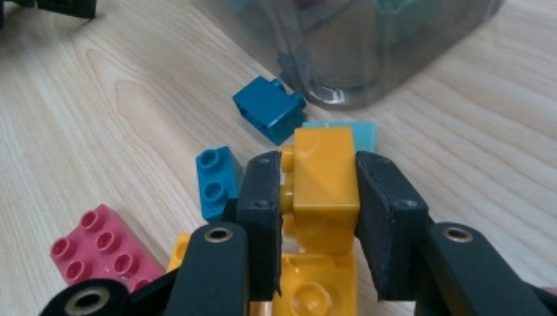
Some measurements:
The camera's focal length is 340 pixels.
Operator: The yellow piece beneath at 310,302 is how far from the camera? (in cm) Number only.
Robot: 9.1
Operator: What's the z-distance of the yellow plastic brick at 323,184 from the camera? (in cm) Number only.
Robot: 8.8
Operator: Which is closer to the camera if you compare the spot at 326,297 and the spot at 354,11?
Robot: spot at 326,297
Operator: Does the spot at 35,214 or the spot at 29,5 sit farther from the camera?
Robot: spot at 29,5
Operator: How distant is the yellow piece beneath at 310,302 from the yellow plastic brick at 323,184? (in cm) Number only.
Robot: 3.2
Operator: Which object lies further away from the lens, the spot at 175,167 or the spot at 524,252?
Robot: spot at 175,167
